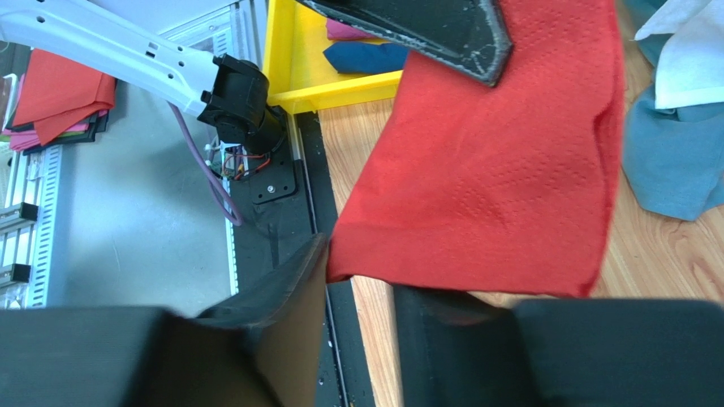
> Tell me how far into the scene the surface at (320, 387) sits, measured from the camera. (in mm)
about 430mm
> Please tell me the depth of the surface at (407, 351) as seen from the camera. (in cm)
about 9.1cm
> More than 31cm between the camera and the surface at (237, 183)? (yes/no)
yes
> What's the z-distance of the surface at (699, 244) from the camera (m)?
about 0.370m
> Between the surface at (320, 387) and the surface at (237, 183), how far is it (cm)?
about 30.5cm
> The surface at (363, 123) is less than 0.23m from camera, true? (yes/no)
no
